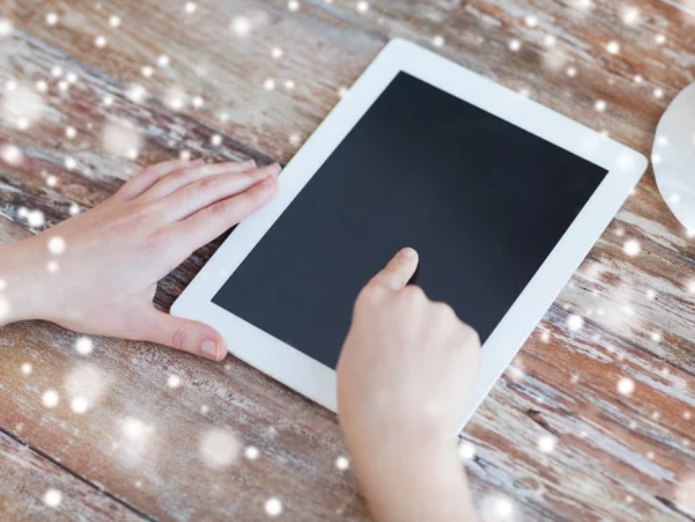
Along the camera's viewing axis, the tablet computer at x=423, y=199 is 30.2 in out.
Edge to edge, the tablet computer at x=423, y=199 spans 7.9 in.
